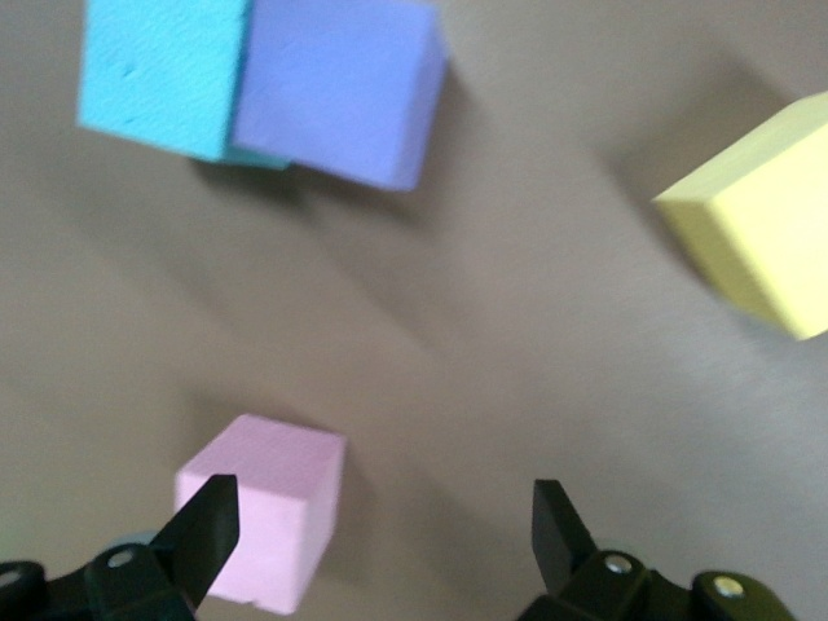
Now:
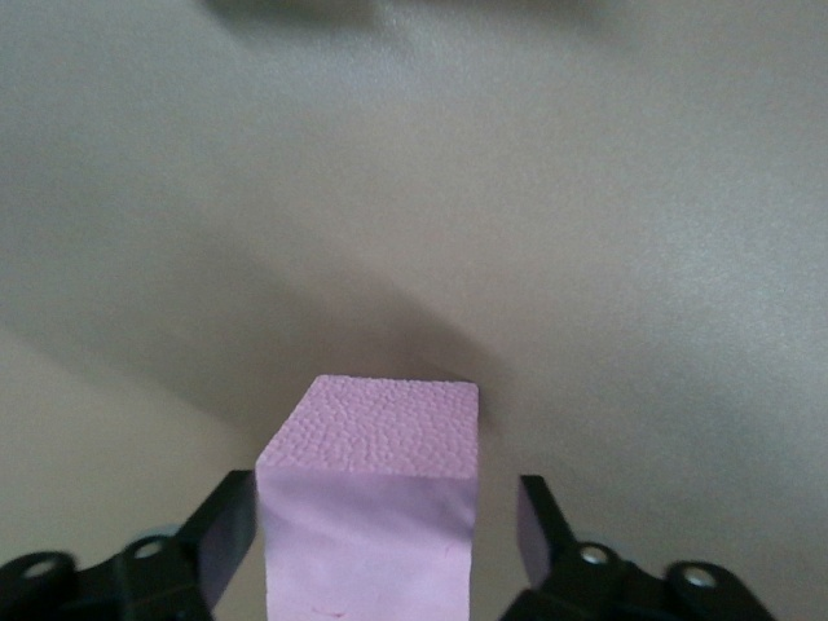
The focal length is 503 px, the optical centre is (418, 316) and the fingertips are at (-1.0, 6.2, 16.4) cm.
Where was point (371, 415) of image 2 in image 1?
[264, 449]
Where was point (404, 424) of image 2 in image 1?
[281, 459]
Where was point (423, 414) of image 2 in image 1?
[299, 452]
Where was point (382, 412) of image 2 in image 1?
[272, 447]
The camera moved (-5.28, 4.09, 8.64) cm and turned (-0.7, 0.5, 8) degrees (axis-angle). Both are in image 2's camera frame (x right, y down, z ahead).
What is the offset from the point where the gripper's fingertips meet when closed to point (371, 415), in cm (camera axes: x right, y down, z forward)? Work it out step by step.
In image 1: (264, 449)
Lens distortion: small
Without the rotation = (264, 449) rotated by (0.7, -0.5, -8) degrees = (279, 463)
Disparity in x = 279 − 371 = -92 px
Pixels from centre = 279 − 418 = -139 px
Depth = (focal length × move right − pixels from centre × move ahead) ÷ disparity = (503 × (-5.28) − (-139) × 8.64) ÷ (-92) = (-2655.84 − (-1200.96)) ÷ (-92) = -1454.88 ÷ (-92) = 15.8 cm
Right of the camera = (x − centre x) × depth ÷ focal length = (371 − 418) × 15.8 ÷ 503 = -1.5 cm
Down from the camera = (y − centre y) × depth ÷ focal length = (415 − 316) × 15.8 ÷ 503 = 3.1 cm
From the fingertips = (right, down, depth) − fingertips = (-1.5, 3.1, 15.8) − (-1.0, 6.2, 16.4) = (-0.5, -3.1, -0.6) cm
Between the fingers? no
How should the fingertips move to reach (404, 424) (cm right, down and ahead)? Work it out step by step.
In image 1: (281, 459)
Lens distortion: small
Without the rotation = (281, 459) rotated by (0.7, -0.5, -8) degrees = (298, 471)
Disparity in x = 298 − 404 = -106 px
Pixels from centre = 298 − 418 = -120 px
Depth = (focal length × move right − pixels from centre × move ahead) ÷ disparity = (503 × (-5.28) − (-120) × 8.64) ÷ (-106) = (-2655.84 − (-1036.8)) ÷ (-106) = -1619.04 ÷ (-106) = 15.3 cm
Right of the camera = (x − centre x) × depth ÷ focal length = (404 − 418) × 15.3 ÷ 503 = -0.4 cm
Down from the camera = (y − centre y) × depth ÷ focal length = (424 − 316) × 15.3 ÷ 503 = 3.3 cm
From the fingertips = (right, down, depth) − fingertips = (-0.4, 3.3, 15.3) − (-1.0, 6.2, 16.4) = (0.6, -2.9, -1.1) cm
Between the fingers? no
